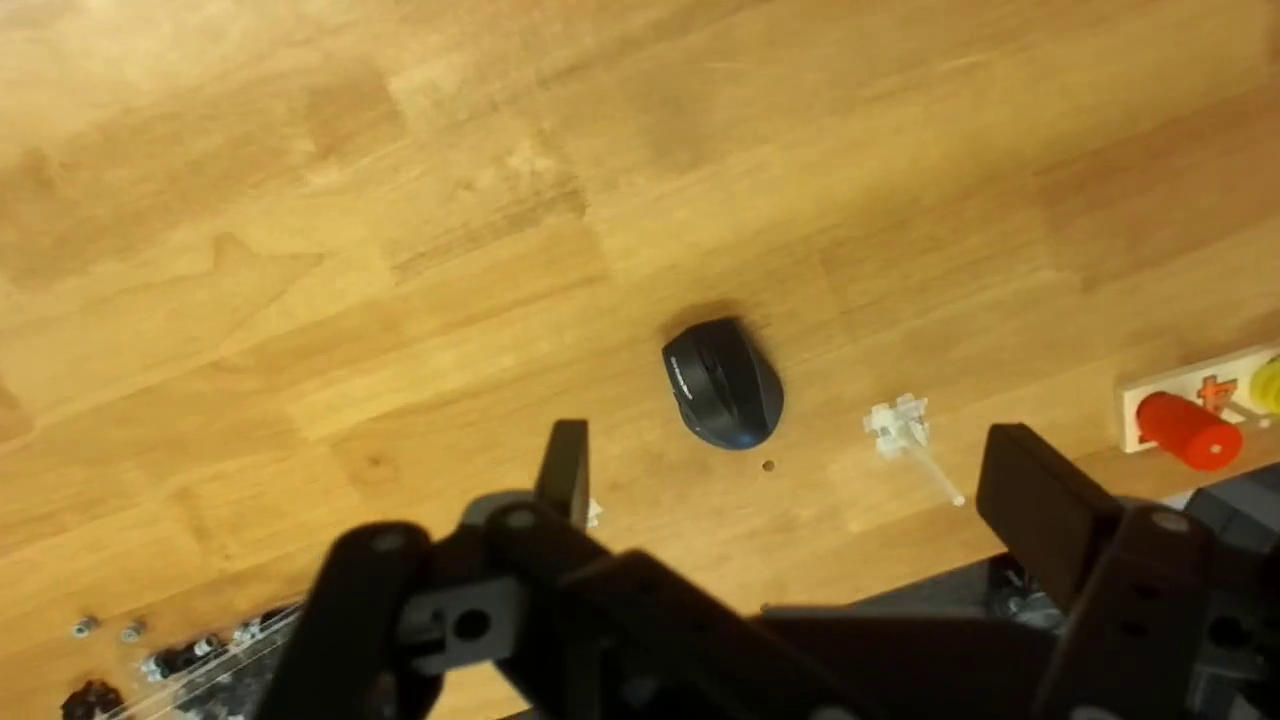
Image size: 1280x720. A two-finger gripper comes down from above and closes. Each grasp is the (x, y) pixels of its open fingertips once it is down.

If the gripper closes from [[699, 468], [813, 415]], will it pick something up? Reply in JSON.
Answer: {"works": false, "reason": "slips"}

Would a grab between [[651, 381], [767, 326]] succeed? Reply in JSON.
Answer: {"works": true}

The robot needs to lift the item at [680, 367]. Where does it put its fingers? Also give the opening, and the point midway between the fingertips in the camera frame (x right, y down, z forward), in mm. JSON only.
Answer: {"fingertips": [[663, 409], [779, 349]], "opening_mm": 90, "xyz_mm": [54, 11, 508]}

